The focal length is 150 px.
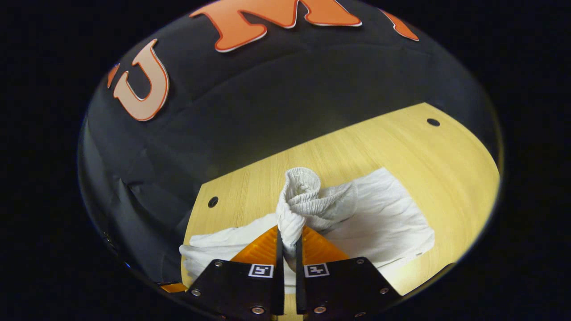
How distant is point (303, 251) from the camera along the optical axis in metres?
0.090

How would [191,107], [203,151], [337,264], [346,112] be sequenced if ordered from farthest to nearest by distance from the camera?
[203,151], [346,112], [191,107], [337,264]

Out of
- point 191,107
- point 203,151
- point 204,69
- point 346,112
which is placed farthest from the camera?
point 203,151

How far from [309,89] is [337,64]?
0.414 feet

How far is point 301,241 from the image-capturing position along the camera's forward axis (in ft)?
0.340

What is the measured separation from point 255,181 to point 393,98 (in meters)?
0.630

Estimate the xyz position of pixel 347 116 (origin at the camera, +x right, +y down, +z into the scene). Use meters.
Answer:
(0.214, -0.193, 0.446)

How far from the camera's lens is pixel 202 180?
22.40 inches

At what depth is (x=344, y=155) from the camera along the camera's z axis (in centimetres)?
41.4

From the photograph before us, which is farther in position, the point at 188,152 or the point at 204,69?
the point at 188,152

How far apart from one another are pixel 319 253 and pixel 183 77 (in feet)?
1.740

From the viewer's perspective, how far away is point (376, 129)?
0.442 meters

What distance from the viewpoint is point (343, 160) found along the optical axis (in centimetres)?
40.1

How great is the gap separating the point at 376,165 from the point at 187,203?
82.5 centimetres

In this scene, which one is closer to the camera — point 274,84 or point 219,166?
point 274,84

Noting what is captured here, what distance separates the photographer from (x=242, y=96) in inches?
13.95

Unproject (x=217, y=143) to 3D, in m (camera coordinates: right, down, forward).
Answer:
(-0.261, -0.090, 0.487)

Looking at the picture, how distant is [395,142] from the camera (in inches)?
14.17

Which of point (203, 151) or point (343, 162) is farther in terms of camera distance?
point (203, 151)

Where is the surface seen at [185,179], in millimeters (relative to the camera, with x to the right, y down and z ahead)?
(-461, 76, 530)

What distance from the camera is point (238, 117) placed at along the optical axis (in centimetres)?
41.3

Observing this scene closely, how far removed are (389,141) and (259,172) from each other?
472 millimetres

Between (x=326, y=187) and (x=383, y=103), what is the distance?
0.417 metres
